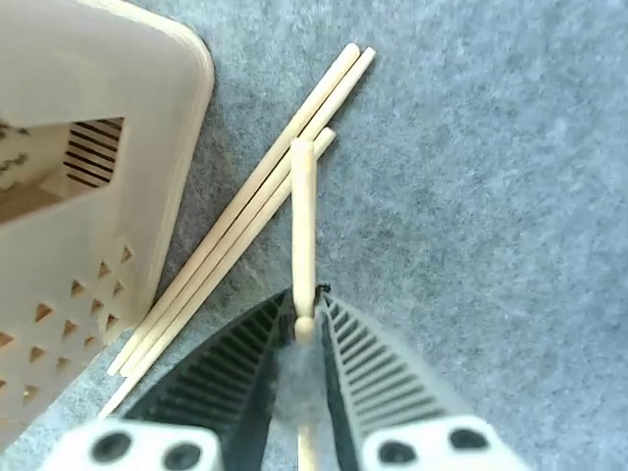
**Question:** Estimate how far from the lens the point at (493,20) is.
1) 9 centimeters
2) 16 centimeters
**Answer:** 2) 16 centimeters

**Question:** What is the Euclidean distance between the point at (467,237) and the point at (493,20)?
1) 13 centimeters
2) 8 centimeters
**Answer:** 2) 8 centimeters

**Question:** Which lies at a shorter distance from the camera: the point at (451,407) or the point at (467,237)?
1) the point at (467,237)
2) the point at (451,407)
**Answer:** 2) the point at (451,407)

**Question:** From where this photo was taken, how far away is the point at (274,275)?
1) 39 centimeters
2) 77 centimeters
3) 149 centimeters
4) 20 centimeters
**Answer:** 4) 20 centimeters

**Question:** Distance from camera to the point at (477,305) minus distance to the point at (45,139): what is it?
1) 8 centimeters
2) 5 centimeters
3) 3 centimeters
**Answer:** 1) 8 centimeters

